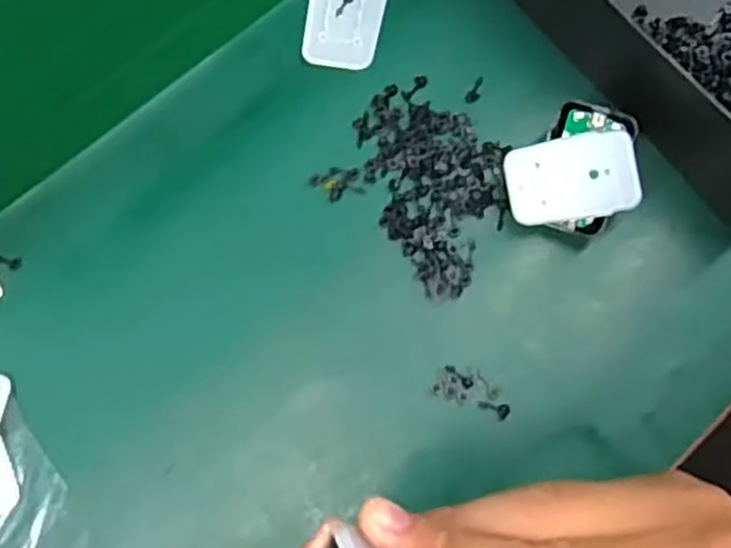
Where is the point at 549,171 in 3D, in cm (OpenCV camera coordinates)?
(9.9, -5.6, 42.1)

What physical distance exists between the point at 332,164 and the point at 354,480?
6.70 inches

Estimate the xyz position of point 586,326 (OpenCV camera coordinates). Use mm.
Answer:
(122, 27, 441)

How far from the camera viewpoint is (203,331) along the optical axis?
45.3cm

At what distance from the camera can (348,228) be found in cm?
45.6

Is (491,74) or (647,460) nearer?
(647,460)

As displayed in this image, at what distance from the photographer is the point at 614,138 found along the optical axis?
1.345 feet

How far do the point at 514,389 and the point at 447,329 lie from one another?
48mm

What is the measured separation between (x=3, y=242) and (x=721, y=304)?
399 millimetres

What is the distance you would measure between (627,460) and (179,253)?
26.5 cm

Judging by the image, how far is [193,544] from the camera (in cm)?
43.6

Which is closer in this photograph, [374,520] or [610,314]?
[374,520]

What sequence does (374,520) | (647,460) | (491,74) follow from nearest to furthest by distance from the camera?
1. (374,520)
2. (647,460)
3. (491,74)

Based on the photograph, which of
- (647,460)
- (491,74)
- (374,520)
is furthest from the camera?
(491,74)

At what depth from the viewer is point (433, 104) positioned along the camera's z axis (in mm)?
462

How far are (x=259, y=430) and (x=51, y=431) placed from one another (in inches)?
4.16

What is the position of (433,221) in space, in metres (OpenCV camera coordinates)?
(0.039, -0.031, 0.449)

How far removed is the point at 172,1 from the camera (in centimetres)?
51.4

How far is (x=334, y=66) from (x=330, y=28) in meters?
0.023

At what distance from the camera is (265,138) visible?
46.7cm

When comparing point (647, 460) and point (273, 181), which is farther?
point (273, 181)

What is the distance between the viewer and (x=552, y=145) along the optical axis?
16.50 inches

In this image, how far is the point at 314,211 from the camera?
459 millimetres
